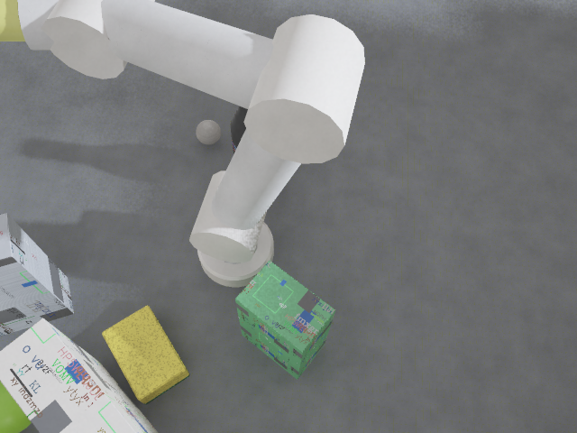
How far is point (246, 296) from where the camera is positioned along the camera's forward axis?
0.626 metres

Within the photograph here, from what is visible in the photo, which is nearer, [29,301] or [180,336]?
[29,301]

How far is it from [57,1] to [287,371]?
0.511m

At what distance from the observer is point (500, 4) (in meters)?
1.074

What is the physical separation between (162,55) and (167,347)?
0.381m

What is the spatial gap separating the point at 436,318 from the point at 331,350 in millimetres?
159

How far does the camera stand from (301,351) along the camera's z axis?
59.9cm

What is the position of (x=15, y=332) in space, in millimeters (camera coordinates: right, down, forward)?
(-368, 157, 759)

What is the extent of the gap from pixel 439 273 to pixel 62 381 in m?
0.525

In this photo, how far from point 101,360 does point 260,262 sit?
0.811ft

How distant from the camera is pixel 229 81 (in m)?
0.466

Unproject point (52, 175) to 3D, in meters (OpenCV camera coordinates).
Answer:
(-0.367, -0.064, 0.872)

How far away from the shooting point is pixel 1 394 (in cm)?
66.1

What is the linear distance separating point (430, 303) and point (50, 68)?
29.45 inches

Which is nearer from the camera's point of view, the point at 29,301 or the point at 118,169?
the point at 29,301

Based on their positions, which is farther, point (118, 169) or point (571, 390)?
point (118, 169)

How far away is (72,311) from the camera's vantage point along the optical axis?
0.768 m

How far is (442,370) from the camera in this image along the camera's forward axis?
0.747m

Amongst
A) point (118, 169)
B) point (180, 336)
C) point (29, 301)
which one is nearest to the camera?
point (29, 301)

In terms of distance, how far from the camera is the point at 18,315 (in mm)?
718

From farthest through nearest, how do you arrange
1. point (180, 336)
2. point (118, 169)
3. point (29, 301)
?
point (118, 169), point (180, 336), point (29, 301)

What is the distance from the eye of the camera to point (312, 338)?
60.5 centimetres

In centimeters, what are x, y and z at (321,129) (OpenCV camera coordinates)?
(2.6, -6.8, 42.8)
